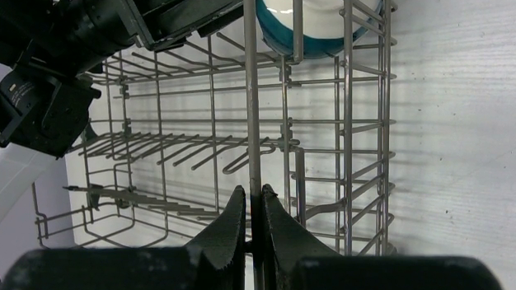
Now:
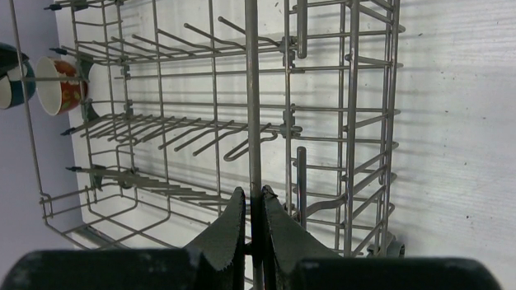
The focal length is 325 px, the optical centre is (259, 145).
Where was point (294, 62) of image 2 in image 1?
[291, 77]
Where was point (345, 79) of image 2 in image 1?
[341, 92]
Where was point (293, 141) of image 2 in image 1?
[290, 154]
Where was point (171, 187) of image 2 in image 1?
[169, 204]
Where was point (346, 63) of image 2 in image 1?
[341, 73]
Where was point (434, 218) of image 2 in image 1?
[433, 229]
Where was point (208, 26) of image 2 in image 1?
[206, 44]
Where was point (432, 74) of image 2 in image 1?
[424, 85]
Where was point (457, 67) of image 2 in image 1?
[448, 77]
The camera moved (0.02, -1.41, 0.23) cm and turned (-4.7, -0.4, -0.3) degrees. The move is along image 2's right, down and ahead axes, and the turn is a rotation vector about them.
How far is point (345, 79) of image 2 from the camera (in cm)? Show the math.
Same point in image 1: (341, 92)
Lens distortion: small
Without the rotation = (341, 92) rotated by (4.7, 0.4, 0.3) degrees = (345, 65)
Disparity in y = 65 - 79 = -14 px
Pixels from centre = 65 - 145 = -80 px
Depth = (focal length · move down - pixels from centre · move ahead) / disparity = (325 · (-1.41) - (-80) · 0.23) / (-14) = (-458.25 - (-18.4)) / (-14) = -439.85 / (-14) = 31.4 cm
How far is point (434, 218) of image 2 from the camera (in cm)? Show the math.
Same point in image 1: (433, 229)
Lens distortion: small
Without the rotation = (433, 229) rotated by (4.7, 0.4, 0.3) degrees = (432, 202)
Disparity in y = 202 - 218 = -16 px
Pixels from centre = 202 - 145 = 57 px
Depth = (focal length · move down - pixels from centre · move ahead) / disparity = (325 · (-1.41) - 57 · 0.23) / (-16) = (-458.25 - 13.11) / (-16) = -471.36 / (-16) = 29.5 cm
